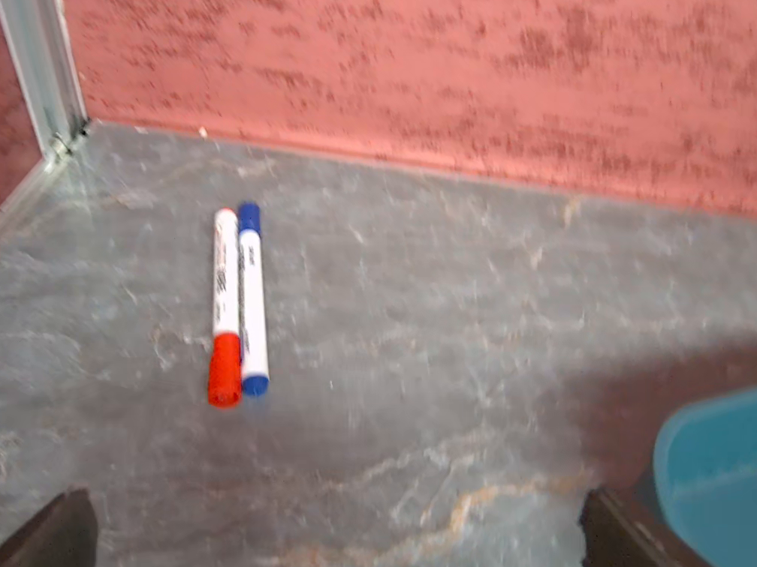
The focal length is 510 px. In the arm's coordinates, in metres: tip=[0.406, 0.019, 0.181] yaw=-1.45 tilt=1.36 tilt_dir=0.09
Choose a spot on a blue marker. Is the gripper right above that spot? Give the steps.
Blue marker: at (250, 303)
Going straight down, the gripper lands: below the image
Gap right in the image ≈ -0.034 m
Gap up in the image ≈ 0.173 m
Image right, in the arm's axes = (cos(yaw), sin(yaw)) = (cos(-1.45), sin(-1.45)) = (0.121, -0.993)
Image up, in the arm's axes = (-sin(yaw), cos(yaw)) = (0.993, 0.121)
Move = gap right · image right + gap up · image up = -0.034 · (0.121, -0.993) + 0.173 · (0.993, 0.121) = (0.168, 0.055) m
Goal = tip + move = (0.406, 0.019) + (0.168, 0.055) = (0.574, 0.074) m
Length of the move = √(0.168² + 0.055²) = 0.177 m
Lined up (within 0.02 m)? 0.177 ≥ 0.02, so no
